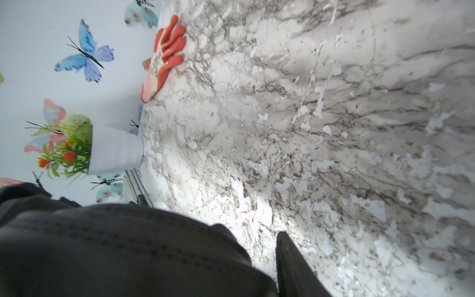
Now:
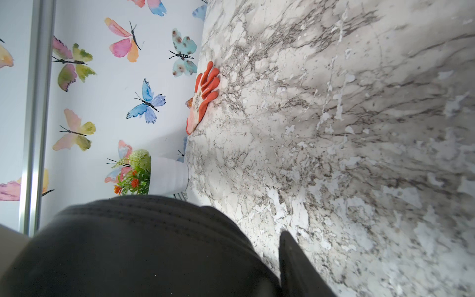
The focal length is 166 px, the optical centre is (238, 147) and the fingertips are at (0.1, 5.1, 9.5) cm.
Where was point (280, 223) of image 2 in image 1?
[242, 217]
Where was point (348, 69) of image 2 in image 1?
[336, 59]
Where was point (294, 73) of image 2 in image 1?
[275, 51]
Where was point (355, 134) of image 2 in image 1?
[332, 135]
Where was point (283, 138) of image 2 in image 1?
[254, 127]
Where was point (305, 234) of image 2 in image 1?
[267, 231]
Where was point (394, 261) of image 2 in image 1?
[351, 268]
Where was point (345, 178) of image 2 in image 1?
[315, 181]
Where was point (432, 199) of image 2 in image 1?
[396, 215]
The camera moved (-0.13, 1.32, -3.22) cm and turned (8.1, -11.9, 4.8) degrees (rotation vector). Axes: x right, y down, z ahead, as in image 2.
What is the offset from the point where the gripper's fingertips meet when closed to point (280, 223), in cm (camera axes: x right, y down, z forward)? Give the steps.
Same point in image 1: (242, 217)
Lens distortion: small
With the camera's turn undone = (242, 217) rotated by (-8.1, 11.9, -4.8) degrees = (287, 247)
Disparity in y = 247 − 223 = 24 px
Pixels from centre = 247 − 147 = 100 px
Depth = (focal length × move down − pixels from centre × move ahead) / disparity = (166 × 1.32 − 100 × (-3.22)) / 24 = (219.12 − (-322)) / 24 = 541.12 / 24 = 22.5 cm
Right of the camera ≈ 5.7 cm
Down from the camera ≈ 9.6 cm
From the fingertips = (right, down, depth) − fingertips = (5.7, 9.6, 22.5) − (0.1, 5.1, 9.5) = (5.6, 4.5, 13.0) cm
Would the fingertips close on that exact spot? no
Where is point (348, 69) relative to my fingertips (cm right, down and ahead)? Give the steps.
Same point in image 1: (336, 59)
Lens distortion: small
With the camera's turn undone = (336, 59) rotated by (-8.1, 11.9, -4.8) degrees = (372, 67)
Disparity in x = 372 − 348 = 24 px
Pixels from centre = 372 − 238 = 134 px
Depth = (focal length × move right − pixels from centre × move ahead) / disparity = (166 × (-0.13) − 134 × (-3.22)) / 24 = (-21.58 − (-431.48)) / 24 = 409.9 / 24 = 17.1 cm
Right of the camera ≈ 11.4 cm
Down from the camera ≈ -7.4 cm
From the fingertips = (right, down, depth) − fingertips = (11.4, -7.4, 17.1) − (0.1, 5.1, 9.5) = (11.3, -12.5, 7.6) cm
Would the fingertips close on that exact spot? no
